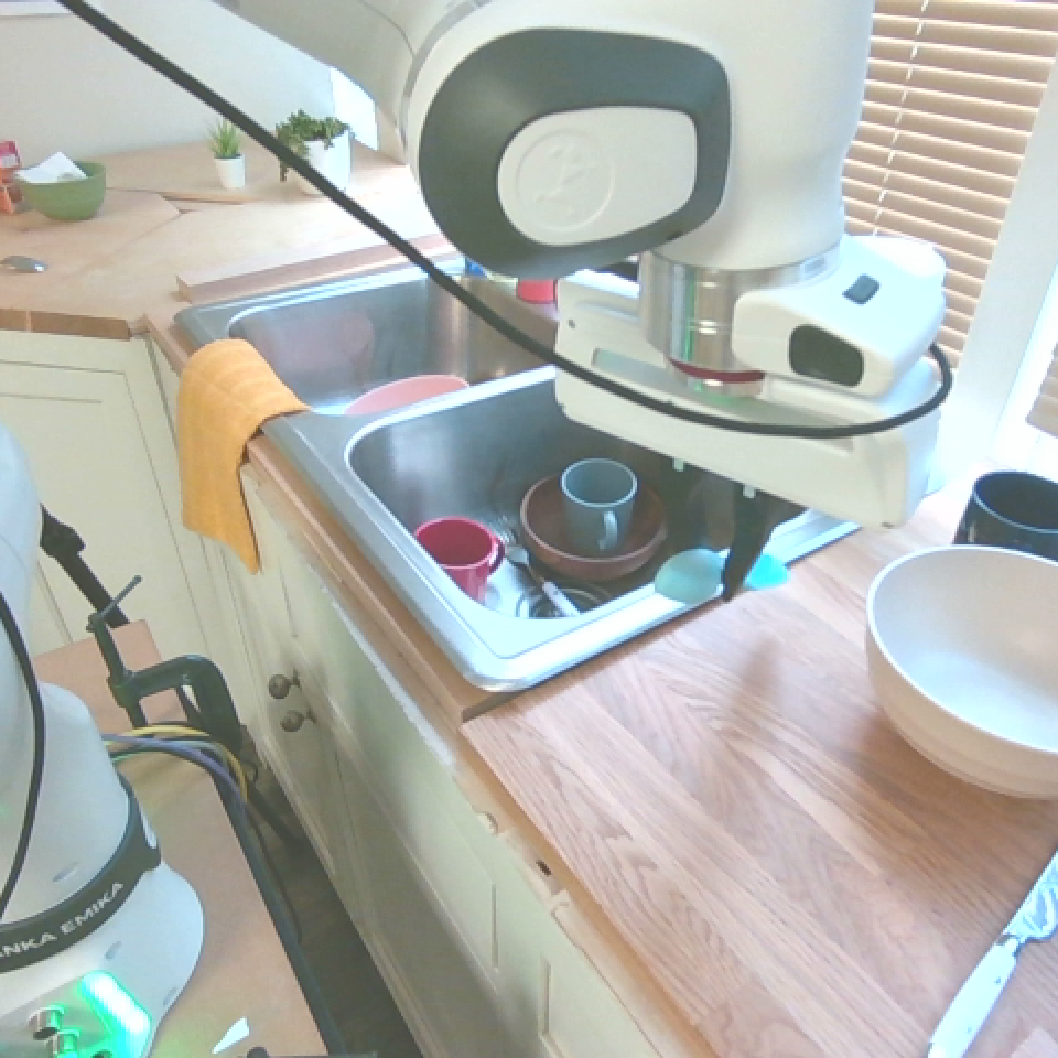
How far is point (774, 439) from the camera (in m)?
0.41
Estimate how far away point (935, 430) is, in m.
0.38
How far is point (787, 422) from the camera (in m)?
0.40
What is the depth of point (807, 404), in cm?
39.0
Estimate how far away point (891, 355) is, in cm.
33.7
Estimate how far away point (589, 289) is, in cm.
44.8
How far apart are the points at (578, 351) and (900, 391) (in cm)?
16.8
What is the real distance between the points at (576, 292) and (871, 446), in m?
0.17
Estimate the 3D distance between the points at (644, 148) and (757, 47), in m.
0.05
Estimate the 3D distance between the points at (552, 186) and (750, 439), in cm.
17.5
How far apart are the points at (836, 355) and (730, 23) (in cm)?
12.8
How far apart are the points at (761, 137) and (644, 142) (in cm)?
5.2
